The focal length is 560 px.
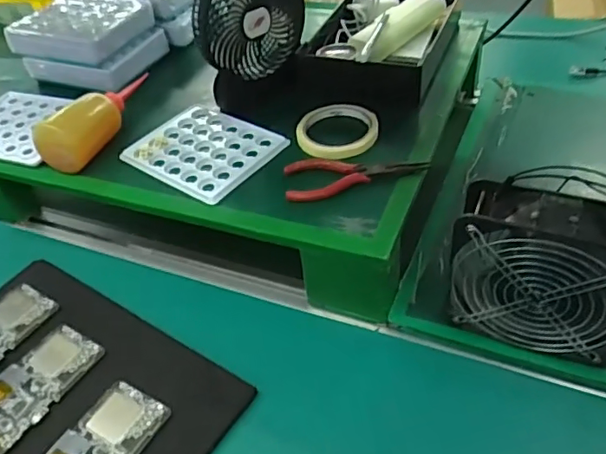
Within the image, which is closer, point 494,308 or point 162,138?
point 494,308

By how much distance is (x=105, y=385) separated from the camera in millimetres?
544

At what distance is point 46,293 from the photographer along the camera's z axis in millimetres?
638

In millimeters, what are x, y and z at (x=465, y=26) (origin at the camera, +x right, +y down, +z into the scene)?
(238, -293, 811)

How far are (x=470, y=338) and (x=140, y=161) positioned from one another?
40.8 centimetres

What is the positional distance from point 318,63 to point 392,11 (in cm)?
12.9

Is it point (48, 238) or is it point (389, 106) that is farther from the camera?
point (48, 238)

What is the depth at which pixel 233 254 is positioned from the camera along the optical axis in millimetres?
689

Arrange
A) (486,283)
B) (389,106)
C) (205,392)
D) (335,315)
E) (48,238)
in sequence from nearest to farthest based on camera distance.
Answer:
(486,283) → (205,392) → (335,315) → (389,106) → (48,238)

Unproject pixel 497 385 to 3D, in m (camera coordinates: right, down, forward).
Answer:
(0.181, 0.149, 0.518)

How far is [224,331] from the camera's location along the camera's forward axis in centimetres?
58.0

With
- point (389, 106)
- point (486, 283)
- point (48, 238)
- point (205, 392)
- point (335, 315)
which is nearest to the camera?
point (486, 283)

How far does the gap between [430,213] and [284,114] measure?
23.6cm

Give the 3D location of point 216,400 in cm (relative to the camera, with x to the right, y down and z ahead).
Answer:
(-8.2, 16.4, 52.3)

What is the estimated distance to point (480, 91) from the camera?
854 millimetres

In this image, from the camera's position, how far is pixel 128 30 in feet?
2.481

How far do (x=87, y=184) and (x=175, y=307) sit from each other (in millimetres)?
166

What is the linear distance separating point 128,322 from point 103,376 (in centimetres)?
6.7

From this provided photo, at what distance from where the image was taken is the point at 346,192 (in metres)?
0.571

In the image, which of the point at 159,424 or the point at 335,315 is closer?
the point at 159,424

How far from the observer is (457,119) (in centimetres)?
77.8

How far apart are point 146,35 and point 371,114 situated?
364mm

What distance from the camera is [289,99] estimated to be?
73.8cm
